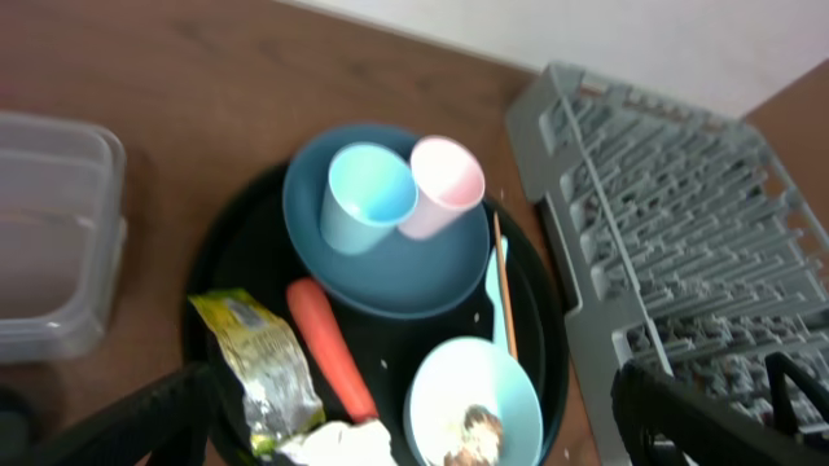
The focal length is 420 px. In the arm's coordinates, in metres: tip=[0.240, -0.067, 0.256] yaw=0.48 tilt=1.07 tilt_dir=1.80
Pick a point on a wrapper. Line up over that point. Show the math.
Wrapper: pixel (266, 369)
Where the gripper would land: (262, 457)
Error right in the picture ≈ -0.013 m
Error up in the picture ≈ 0.052 m
Picture right, in the arm's axes = (cos(yaw), sin(yaw)) = (cos(0.48), sin(0.48)) = (0.887, 0.462)
Picture up, in the arm's axes = (-sin(yaw), cos(yaw)) = (-0.462, 0.887)
Move = error right · picture right + error up · picture up = -0.013 · (0.887, 0.462) + 0.052 · (-0.462, 0.887) = (-0.036, 0.040) m
New position = tip + move = (0.240, -0.067) + (-0.036, 0.040) = (0.204, -0.027) m
Length of the move = √((-0.036)² + 0.040²) = 0.054 m
Lined up already (within 0.02 m)? 0.054 ≥ 0.02, so no
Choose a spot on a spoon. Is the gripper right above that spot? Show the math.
Spoon: pixel (495, 293)
Where the gripper would land: (262, 457)
Error right in the picture ≈ 0.202 m
Error up in the picture ≈ 0.161 m
Picture right, in the arm's axes = (cos(yaw), sin(yaw)) = (cos(0.48), sin(0.48)) = (0.887, 0.462)
Picture up, in the arm's axes = (-sin(yaw), cos(yaw)) = (-0.462, 0.887)
Move = error right · picture right + error up · picture up = 0.202 · (0.887, 0.462) + 0.161 · (-0.462, 0.887) = (0.105, 0.236) m
New position = tip + move = (0.240, -0.067) + (0.105, 0.236) = (0.345, 0.169) m
Length of the move = √(0.105² + 0.236²) = 0.258 m
Lined up (within 0.02 m)? 0.258 ≥ 0.02, so no
